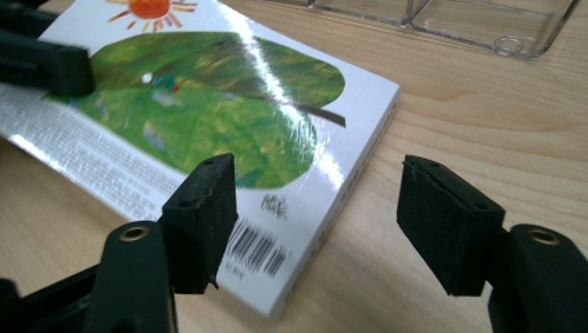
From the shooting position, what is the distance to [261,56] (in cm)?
17.1

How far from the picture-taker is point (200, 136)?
148 mm

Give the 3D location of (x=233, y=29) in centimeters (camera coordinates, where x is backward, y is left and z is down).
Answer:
(-17.9, 3.5, -8.2)

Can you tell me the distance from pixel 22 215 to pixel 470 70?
11.05 inches

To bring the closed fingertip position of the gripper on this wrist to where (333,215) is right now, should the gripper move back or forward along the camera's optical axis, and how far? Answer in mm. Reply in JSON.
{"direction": "forward", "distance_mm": 25}

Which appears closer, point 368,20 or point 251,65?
point 251,65

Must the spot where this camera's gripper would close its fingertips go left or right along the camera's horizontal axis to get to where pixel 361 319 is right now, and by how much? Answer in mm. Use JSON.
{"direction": "right", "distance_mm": 18}

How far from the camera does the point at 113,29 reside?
17.0cm

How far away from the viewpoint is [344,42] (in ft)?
0.705

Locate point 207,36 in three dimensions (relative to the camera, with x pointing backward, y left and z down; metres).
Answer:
(-0.176, 0.050, -0.077)

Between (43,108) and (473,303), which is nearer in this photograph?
(473,303)

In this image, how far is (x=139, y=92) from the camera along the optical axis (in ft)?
0.525

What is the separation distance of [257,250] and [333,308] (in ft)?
0.130

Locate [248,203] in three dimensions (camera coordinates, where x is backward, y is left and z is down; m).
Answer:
(-0.128, 0.019, 0.015)

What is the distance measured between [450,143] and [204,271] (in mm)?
136

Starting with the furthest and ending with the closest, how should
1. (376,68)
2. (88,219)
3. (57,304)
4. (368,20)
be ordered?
(368,20), (376,68), (88,219), (57,304)

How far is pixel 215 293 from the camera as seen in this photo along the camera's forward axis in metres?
0.134

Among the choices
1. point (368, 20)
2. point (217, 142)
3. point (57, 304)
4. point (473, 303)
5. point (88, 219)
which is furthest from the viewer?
point (368, 20)

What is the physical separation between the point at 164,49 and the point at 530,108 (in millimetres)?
202

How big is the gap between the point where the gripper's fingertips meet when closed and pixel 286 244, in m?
0.027

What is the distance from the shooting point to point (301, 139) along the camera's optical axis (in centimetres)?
14.6

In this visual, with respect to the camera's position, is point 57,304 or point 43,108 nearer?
point 57,304

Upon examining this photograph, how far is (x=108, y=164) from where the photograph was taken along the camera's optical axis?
5.62 inches

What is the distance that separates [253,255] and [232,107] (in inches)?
3.09

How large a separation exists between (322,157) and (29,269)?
16.3 cm

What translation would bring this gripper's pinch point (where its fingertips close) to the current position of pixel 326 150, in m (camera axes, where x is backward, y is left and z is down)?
(-0.032, -0.007, -0.016)

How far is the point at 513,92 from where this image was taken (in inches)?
6.46
